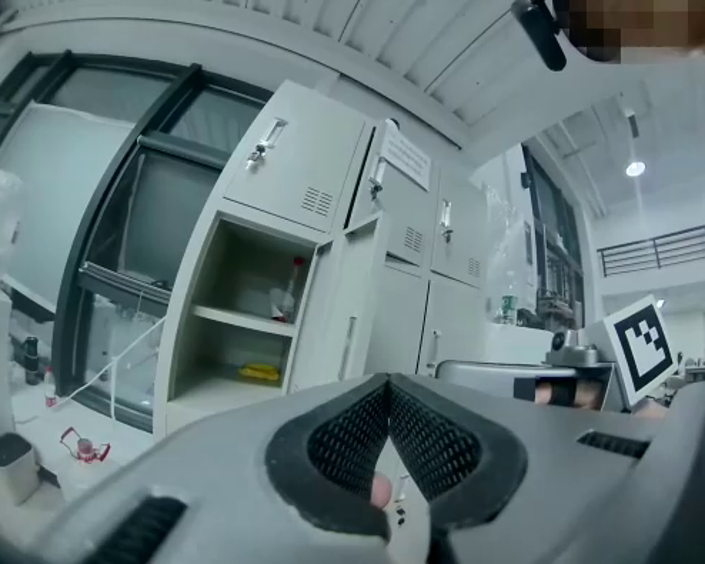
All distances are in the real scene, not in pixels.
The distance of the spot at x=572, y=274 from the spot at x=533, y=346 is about 406 centimetres.
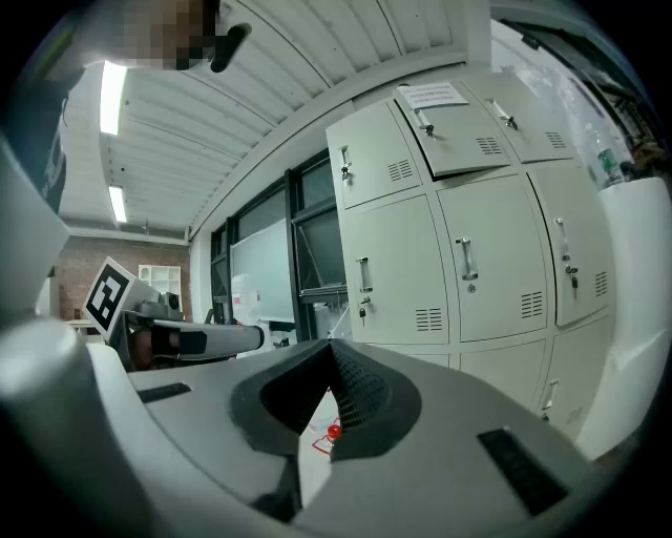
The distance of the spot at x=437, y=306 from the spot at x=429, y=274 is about 9 centimetres.
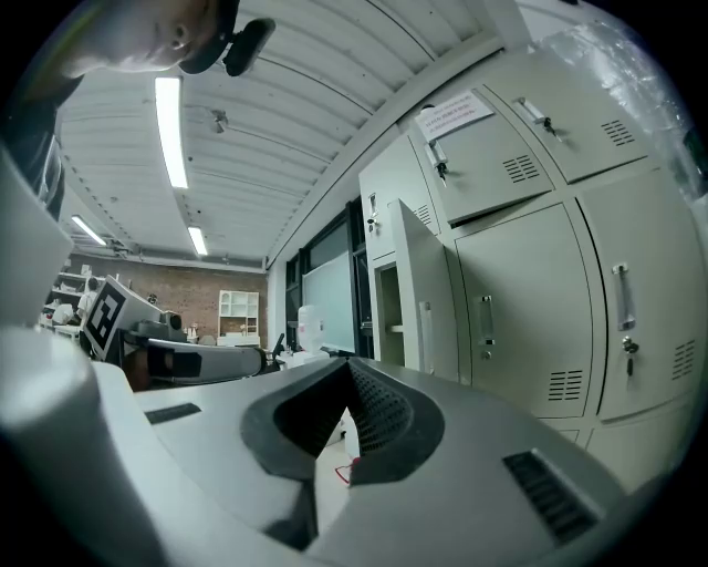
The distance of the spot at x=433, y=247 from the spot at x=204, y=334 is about 505 centimetres.
